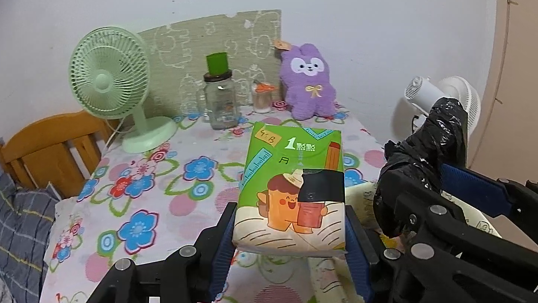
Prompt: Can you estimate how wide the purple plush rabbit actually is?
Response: 135 millimeters.

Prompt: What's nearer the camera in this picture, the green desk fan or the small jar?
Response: The green desk fan.

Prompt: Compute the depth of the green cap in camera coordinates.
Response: 488 millimeters.

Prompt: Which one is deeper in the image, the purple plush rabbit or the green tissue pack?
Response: The purple plush rabbit.

